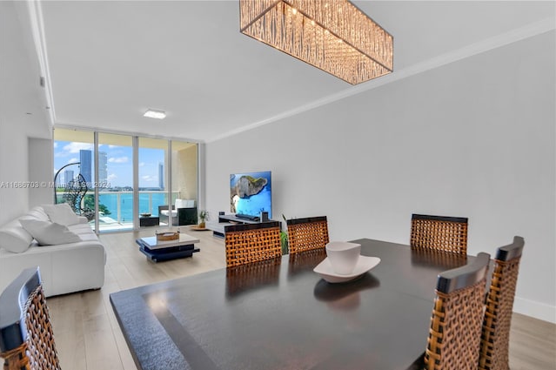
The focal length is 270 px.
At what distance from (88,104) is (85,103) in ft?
0.15

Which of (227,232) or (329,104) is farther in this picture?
(329,104)

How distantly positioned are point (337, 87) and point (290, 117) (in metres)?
1.31

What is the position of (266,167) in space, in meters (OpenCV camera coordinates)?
(-0.22, -0.35, 5.44)

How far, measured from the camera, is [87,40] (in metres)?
2.55

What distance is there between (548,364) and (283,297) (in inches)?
80.1

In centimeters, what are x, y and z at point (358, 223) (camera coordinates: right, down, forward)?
(108, 52, 369)

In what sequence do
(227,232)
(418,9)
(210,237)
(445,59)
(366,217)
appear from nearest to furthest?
(227,232), (418,9), (445,59), (366,217), (210,237)

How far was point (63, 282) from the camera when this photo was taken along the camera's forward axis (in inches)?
112

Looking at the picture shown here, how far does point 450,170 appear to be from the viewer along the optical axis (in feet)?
9.29

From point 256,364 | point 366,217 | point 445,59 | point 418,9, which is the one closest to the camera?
point 256,364

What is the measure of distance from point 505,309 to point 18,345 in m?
1.51

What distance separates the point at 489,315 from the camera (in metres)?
1.04

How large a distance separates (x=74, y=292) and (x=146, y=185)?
4461mm

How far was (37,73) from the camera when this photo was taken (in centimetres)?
262

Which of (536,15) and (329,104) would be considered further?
(329,104)

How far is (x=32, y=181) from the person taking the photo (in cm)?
559

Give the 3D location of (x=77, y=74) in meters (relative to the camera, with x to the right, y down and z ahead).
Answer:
(-2.42, -1.33, 3.29)

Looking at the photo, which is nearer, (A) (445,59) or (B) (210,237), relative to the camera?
(A) (445,59)

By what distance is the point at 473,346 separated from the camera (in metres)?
0.78

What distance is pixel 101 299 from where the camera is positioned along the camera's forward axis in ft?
9.16

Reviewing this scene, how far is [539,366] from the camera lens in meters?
1.75

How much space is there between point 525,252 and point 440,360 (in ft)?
8.25
